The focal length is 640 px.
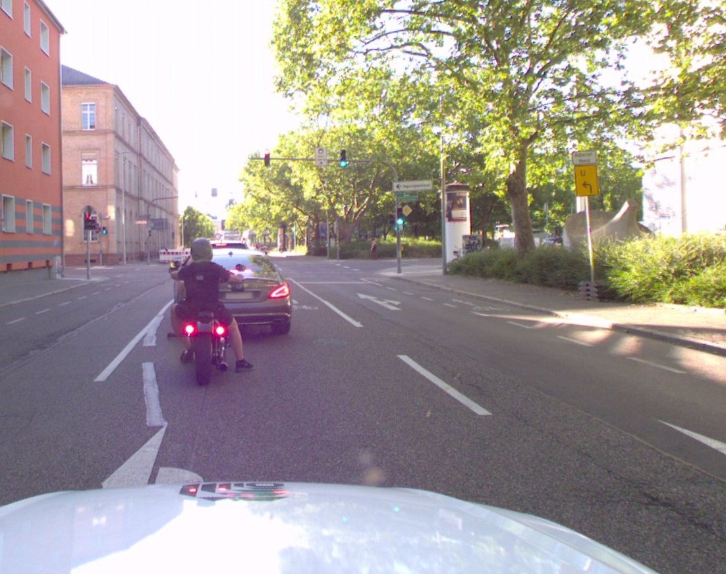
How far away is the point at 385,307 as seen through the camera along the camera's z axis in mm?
15695

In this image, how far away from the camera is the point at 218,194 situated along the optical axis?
5031 centimetres

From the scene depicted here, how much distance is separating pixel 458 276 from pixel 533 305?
10113 millimetres

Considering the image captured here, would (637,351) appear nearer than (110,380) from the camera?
No

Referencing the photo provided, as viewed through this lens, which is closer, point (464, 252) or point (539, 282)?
point (539, 282)

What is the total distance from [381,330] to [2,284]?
17095 millimetres

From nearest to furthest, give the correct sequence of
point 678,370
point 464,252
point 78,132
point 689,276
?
point 678,370, point 689,276, point 464,252, point 78,132

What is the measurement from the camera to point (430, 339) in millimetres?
10393

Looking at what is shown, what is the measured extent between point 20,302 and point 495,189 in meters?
15.7

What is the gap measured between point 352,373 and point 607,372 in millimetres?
2901

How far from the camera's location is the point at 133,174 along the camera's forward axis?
54280 mm

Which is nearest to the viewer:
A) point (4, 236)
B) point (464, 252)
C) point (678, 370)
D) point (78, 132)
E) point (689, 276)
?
point (678, 370)

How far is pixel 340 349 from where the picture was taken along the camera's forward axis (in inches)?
366

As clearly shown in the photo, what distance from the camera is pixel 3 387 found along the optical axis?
6538 millimetres

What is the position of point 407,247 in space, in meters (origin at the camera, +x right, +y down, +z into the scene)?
(3.06, -3.28, 53.92)

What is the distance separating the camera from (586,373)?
8.16 m

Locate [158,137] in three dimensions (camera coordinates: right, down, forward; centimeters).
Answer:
(-2284, -1638, 6700)

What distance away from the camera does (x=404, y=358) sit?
8.66 meters

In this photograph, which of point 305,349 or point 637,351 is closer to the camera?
point 305,349

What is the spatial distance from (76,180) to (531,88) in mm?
35110

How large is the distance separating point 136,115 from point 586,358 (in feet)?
176

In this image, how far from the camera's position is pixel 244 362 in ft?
25.0

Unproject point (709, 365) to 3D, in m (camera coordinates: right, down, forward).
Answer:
(4.10, 0.91, 9.14)
